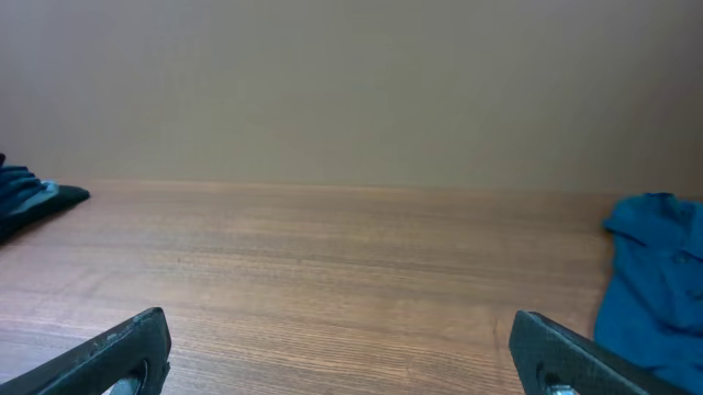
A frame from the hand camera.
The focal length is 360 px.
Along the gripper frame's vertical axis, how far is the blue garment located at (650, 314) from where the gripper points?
down: 15.6 cm
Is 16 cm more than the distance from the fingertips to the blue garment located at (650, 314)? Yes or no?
no
